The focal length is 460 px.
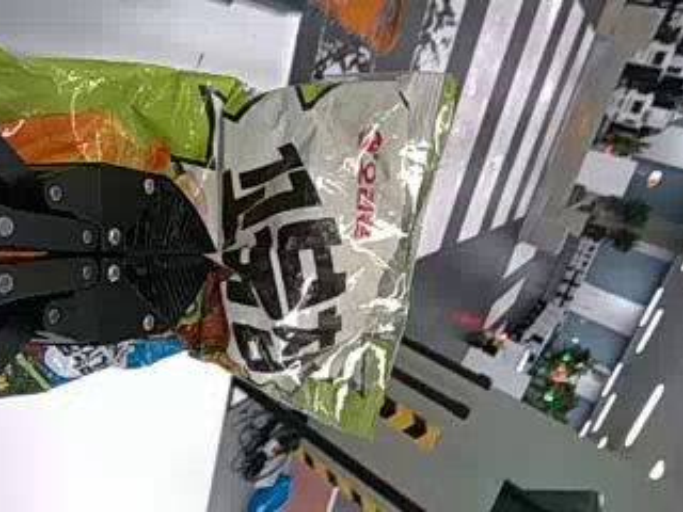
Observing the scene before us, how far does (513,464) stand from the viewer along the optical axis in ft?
7.647

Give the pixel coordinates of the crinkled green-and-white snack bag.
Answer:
(368,289)

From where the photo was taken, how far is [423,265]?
3.599m

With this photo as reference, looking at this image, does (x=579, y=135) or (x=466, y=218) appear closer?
(x=466, y=218)

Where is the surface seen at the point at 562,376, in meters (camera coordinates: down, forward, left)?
(2.545, 9.626, -4.650)

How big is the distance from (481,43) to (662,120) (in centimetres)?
703.9

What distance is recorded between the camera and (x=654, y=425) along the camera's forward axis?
6.637 meters

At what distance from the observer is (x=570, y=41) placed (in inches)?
174.01

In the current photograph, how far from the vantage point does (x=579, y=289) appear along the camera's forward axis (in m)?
13.323

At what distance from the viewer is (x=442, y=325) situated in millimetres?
4825

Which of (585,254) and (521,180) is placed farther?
(585,254)

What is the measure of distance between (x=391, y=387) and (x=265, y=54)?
2368 millimetres

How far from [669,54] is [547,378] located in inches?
251.70

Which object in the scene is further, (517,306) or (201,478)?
(517,306)

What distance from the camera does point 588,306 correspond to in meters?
13.242

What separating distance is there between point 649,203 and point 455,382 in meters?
12.109

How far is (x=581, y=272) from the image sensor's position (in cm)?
1318.7

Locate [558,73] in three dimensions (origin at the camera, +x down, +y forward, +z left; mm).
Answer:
(-1811, 4510, -2146)
